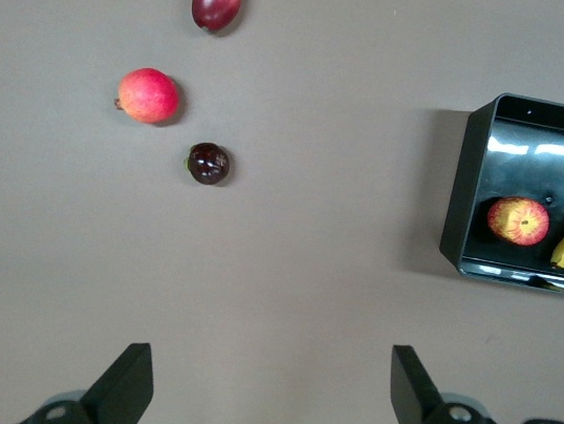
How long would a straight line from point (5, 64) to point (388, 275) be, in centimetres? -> Somewhere around 66.6 cm.
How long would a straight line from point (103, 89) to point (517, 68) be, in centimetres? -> Somewhere around 62.3 cm.
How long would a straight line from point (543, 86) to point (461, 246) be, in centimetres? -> Somewhere around 28.5 cm.
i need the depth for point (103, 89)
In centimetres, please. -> 62.0 cm from the camera.
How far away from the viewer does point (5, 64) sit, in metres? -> The camera is 0.622 m from point (5, 64).
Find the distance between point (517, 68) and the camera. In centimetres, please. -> About 59.0 cm from the camera.
